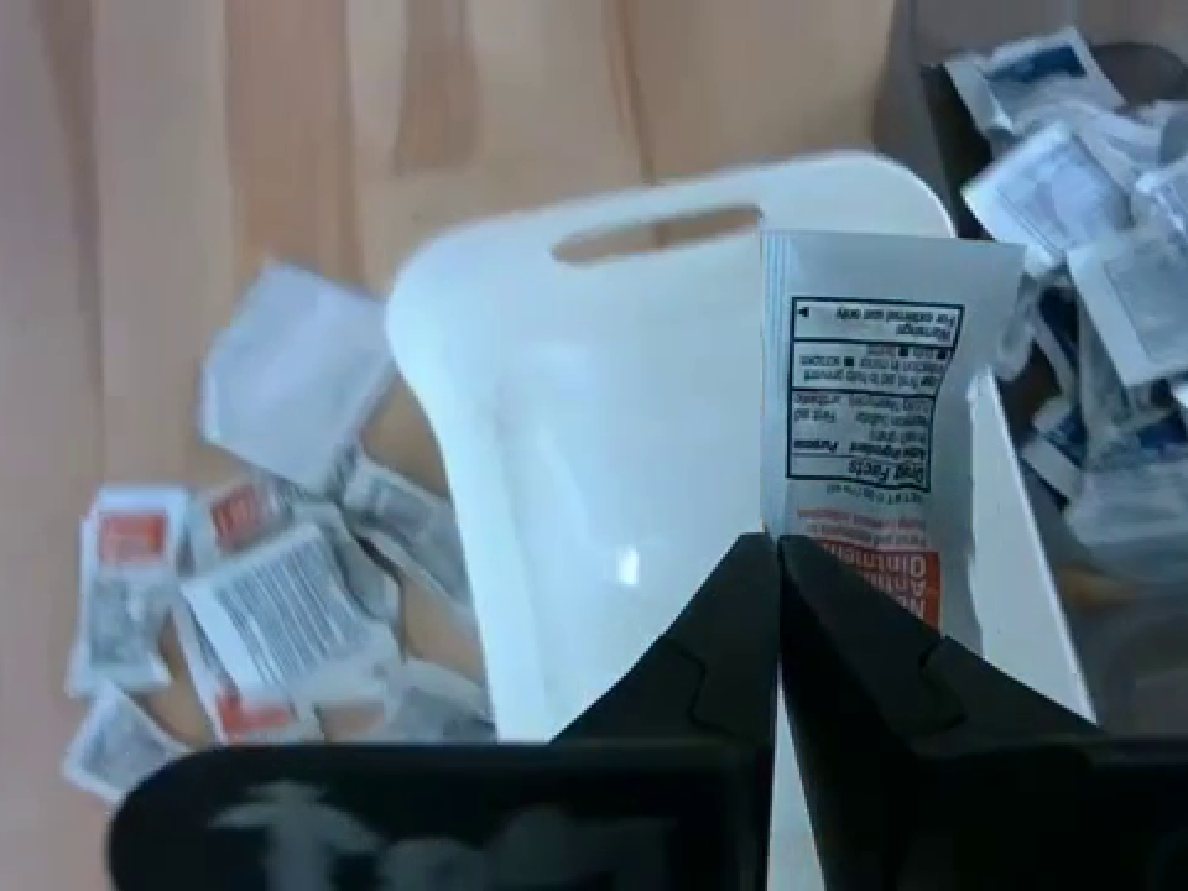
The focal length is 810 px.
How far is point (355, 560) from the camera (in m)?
0.251
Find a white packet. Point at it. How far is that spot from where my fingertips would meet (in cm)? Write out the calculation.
Where the fingertips would meet: at (794, 580), depth ~ 10.9 cm
White packet: at (300, 370), depth ~ 26.3 cm
Forward = object depth - fingertip depth = 26.3 - 10.9 = 15.4 cm
Right of the fingertips ~ -14.7 cm
Down from the fingertips ~ -4.2 cm
Distance = sqrt(forward**2 + right**2 + down**2) = sqrt(15.4**2 + (-14.7)**2 + (-4.2)**2) = 21.7 cm
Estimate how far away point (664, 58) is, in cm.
28.9
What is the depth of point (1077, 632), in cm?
26.2
